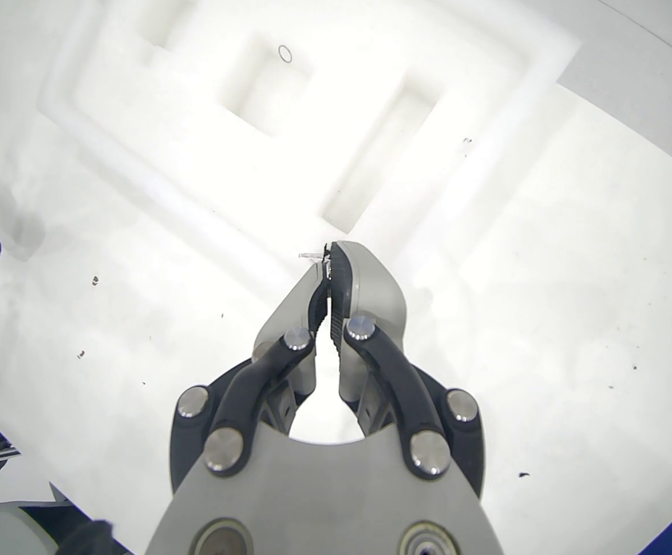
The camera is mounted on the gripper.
Relative to the camera, pixel (78, 232) sits at a depth of 23.8 centimetres.
The range from the camera to pixel (554, 317) is 18.3 centimetres.
From the look of it, pixel (531, 135) is 16.7 centimetres from the camera.
Pixel (498, 336) has a depth from the camera of 19.2 centimetres.
Looking through the camera, pixel (289, 245) is about 17.0 centimetres away.
The camera sees pixel (526, 29) at a depth of 12.4 centimetres.
